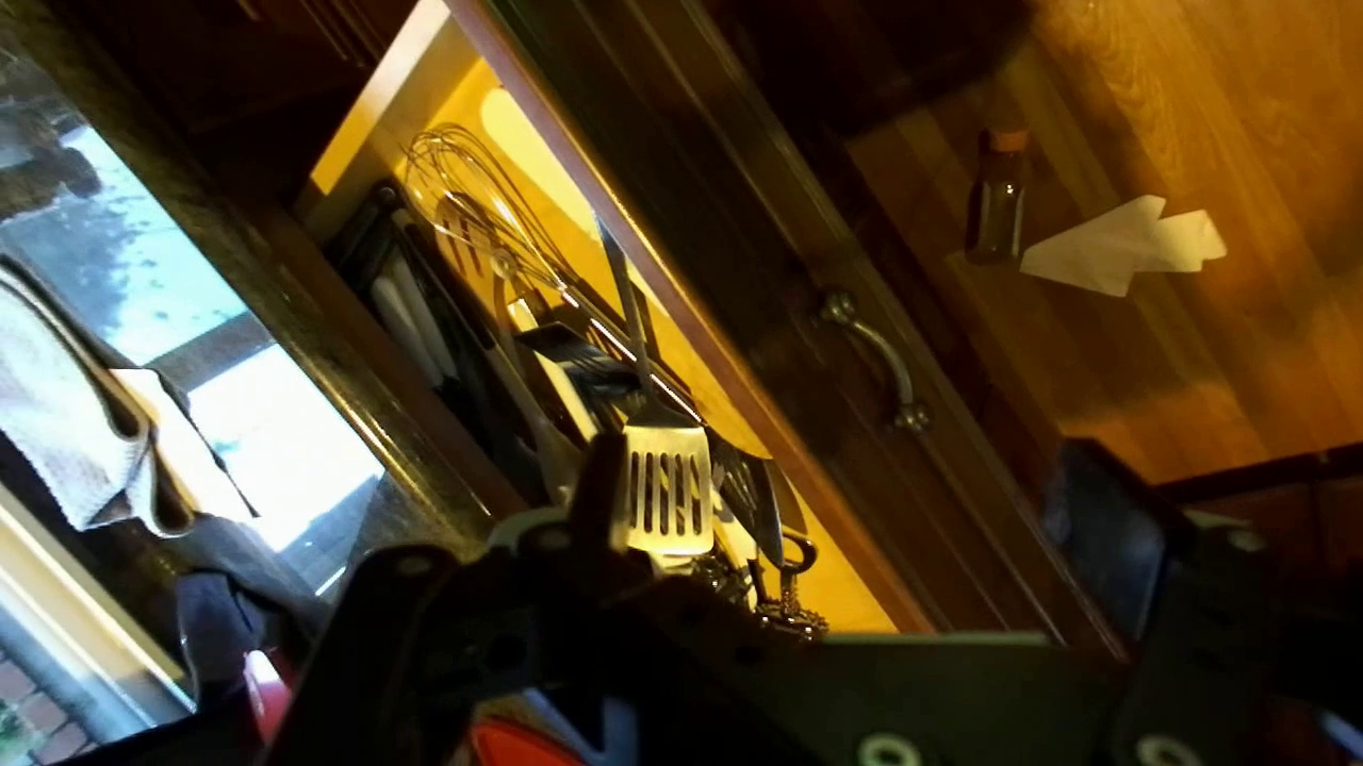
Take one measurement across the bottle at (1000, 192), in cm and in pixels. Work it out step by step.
Real size: about 19.1 cm
Endpoints: (993, 263), (1007, 131)
Size in the image = sqrt((1007 - 993)^2 + (263 - 131)^2) = 133 px
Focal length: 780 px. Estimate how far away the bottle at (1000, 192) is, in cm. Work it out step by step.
Distance from the camera = focal length * real size / size in the image = 780 * 19.1 / 133 = 112.0 cm
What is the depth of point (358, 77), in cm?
59.8
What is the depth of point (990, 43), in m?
1.04
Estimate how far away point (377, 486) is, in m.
0.59
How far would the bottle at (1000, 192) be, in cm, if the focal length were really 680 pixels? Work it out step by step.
Distance from the camera = focal length * real size / size in the image = 680 * 19.1 / 133 = 97.7 cm
